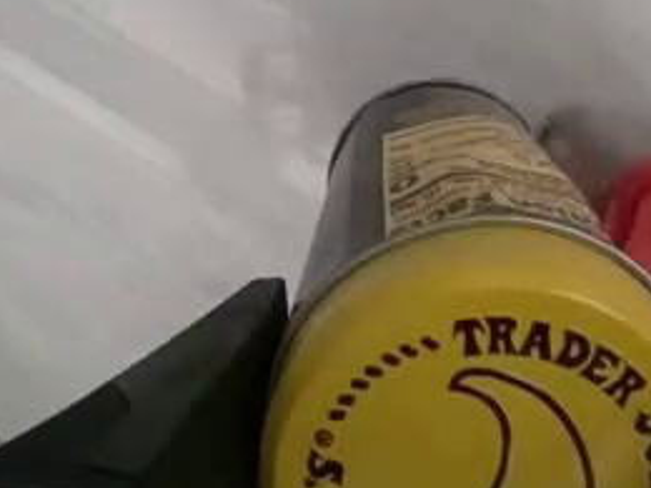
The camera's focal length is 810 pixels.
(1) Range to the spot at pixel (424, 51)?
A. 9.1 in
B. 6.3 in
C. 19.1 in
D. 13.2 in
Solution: A.
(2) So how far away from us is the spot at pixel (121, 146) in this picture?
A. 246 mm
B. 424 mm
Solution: A.
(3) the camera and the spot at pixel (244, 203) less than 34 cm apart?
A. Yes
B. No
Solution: A.
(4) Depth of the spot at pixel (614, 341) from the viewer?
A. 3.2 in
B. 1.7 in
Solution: A.
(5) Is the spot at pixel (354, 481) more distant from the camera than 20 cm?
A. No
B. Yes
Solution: A.
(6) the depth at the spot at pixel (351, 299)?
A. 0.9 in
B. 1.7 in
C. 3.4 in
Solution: C.
